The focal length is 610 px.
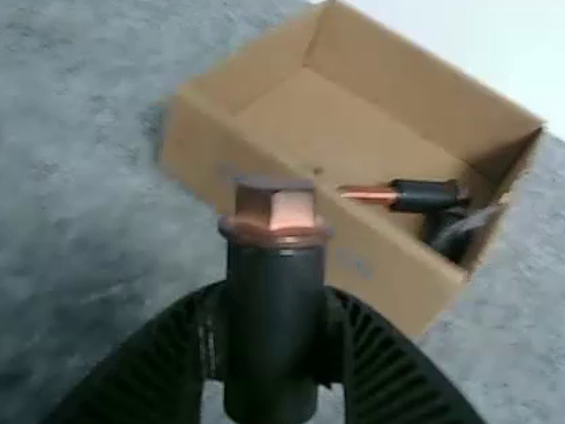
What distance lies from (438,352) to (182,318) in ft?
0.635

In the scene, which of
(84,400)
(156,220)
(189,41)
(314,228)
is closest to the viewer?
(84,400)

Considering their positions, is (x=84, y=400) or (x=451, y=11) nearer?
(x=84, y=400)

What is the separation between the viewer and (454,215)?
1.032ft

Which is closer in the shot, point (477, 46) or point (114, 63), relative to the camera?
point (114, 63)

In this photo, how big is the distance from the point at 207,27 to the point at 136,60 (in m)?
0.066

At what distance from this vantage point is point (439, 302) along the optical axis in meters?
0.251

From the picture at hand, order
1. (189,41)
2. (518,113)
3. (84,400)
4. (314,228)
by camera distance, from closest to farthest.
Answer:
(84,400)
(314,228)
(518,113)
(189,41)

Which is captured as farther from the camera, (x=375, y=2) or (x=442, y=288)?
(x=375, y=2)

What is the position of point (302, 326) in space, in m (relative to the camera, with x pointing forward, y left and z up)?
(0.112, -0.004, -0.021)

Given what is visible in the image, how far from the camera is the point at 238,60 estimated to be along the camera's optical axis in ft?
1.011

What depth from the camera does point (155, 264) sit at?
0.269 meters

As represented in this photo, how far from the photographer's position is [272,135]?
34.6 cm

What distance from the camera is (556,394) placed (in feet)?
0.915

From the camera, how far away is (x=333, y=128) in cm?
36.6

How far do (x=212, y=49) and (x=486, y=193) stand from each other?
0.635 feet

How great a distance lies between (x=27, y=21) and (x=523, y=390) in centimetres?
32.9

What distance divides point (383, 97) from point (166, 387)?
1.038 ft

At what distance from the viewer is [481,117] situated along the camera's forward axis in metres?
0.356

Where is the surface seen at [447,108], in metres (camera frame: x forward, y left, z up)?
(0.364, -0.100, 0.063)

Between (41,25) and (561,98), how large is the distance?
0.342 meters

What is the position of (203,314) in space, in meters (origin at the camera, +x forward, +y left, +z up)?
(0.111, 0.014, -0.018)

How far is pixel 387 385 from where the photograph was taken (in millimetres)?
96
